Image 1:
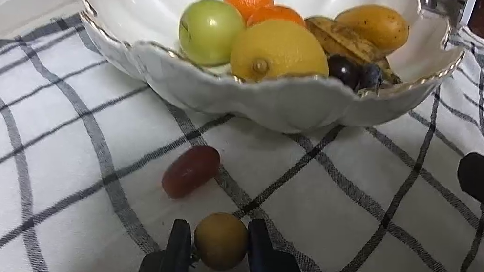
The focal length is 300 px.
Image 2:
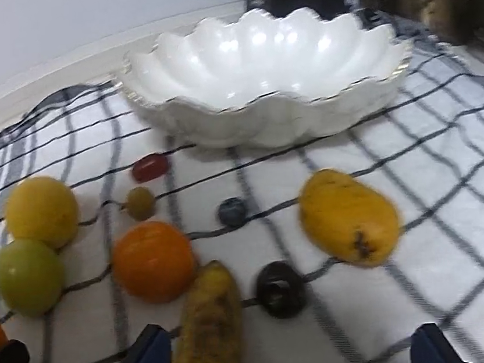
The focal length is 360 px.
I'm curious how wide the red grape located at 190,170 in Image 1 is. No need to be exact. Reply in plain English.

Best guess: 2 cm.

